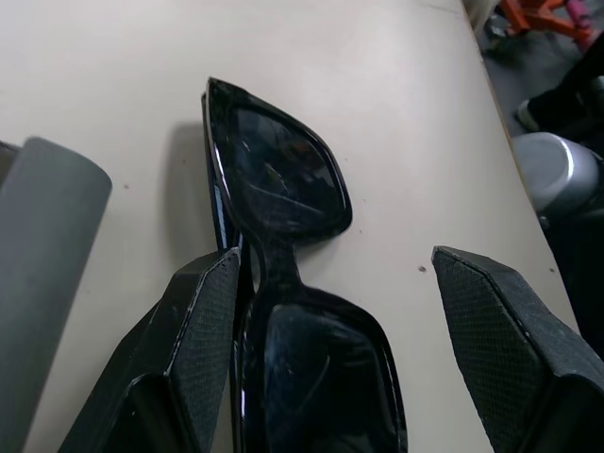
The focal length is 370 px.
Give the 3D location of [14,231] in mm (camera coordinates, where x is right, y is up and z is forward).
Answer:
(-59, 0, 75)

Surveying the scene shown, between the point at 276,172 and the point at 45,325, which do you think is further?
the point at 276,172

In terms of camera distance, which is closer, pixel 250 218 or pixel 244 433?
pixel 244 433

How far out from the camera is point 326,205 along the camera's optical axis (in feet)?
0.42

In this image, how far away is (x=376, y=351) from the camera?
106 millimetres

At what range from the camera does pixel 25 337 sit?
71mm

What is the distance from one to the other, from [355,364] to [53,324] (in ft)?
0.24

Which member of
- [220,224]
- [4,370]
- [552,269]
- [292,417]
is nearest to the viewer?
[4,370]

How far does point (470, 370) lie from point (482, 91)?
0.527ft

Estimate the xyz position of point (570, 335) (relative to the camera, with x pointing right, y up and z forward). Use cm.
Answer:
(4.6, -1.8, 6.2)

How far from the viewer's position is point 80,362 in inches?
3.40

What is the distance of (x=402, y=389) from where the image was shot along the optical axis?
10.6cm

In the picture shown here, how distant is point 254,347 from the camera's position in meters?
0.09

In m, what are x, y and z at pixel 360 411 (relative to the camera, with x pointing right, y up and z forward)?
(0.016, -0.049, 0.099)

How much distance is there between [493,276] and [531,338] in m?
0.01

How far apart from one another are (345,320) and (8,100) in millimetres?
127

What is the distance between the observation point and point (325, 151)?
0.14 m

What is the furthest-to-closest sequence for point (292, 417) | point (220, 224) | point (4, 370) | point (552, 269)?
1. point (552, 269)
2. point (220, 224)
3. point (292, 417)
4. point (4, 370)

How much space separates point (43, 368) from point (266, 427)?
0.05 metres

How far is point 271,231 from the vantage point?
111mm

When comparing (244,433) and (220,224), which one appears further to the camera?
(220,224)

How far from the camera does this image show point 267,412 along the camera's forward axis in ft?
0.29

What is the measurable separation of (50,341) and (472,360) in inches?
3.55
